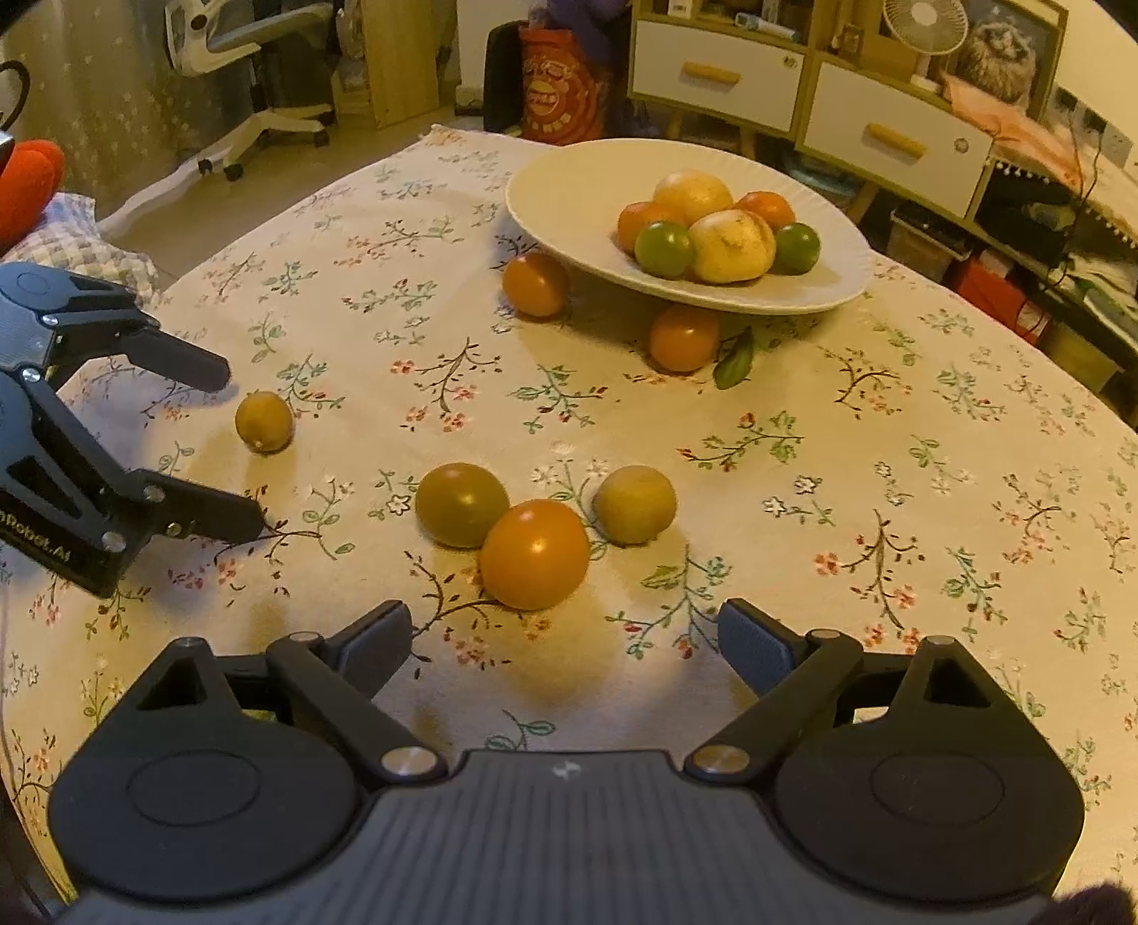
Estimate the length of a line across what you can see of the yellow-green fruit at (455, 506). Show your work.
True span ≈ 3.1 cm
Opposite edges: (430, 540), (485, 468)
Apparent span = √((485 - 430)² + (540 - 468)²) = 91 px
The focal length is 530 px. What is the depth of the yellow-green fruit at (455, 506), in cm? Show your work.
Distance = focal length · true span / apparent span = 530 · 3.1 / 91 = 18.1 cm
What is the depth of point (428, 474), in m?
0.181
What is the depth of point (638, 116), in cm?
101.2
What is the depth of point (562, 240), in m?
0.242
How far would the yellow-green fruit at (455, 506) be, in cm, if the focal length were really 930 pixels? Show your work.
Distance = focal length · true span / apparent span = 930 · 3.1 / 91 = 31.7 cm
